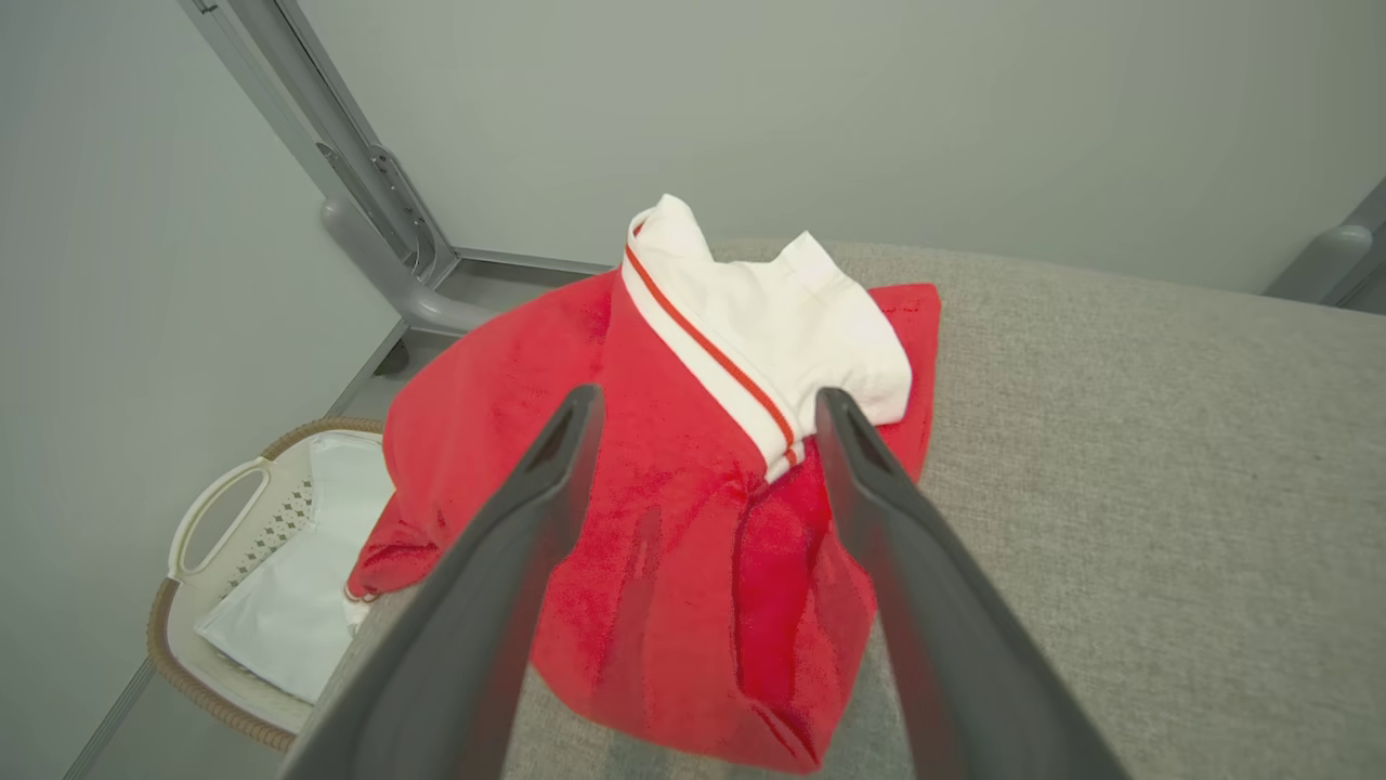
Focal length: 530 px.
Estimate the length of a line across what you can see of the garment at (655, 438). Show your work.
Physical span ≈ 15.5 cm
Opposite edges: (571, 708), (712, 258)
Span in the image = √((712 − 571)² + (708 − 258)²) = 472 px
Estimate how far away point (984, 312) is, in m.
0.22
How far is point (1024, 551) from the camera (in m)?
0.15
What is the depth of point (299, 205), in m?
0.52
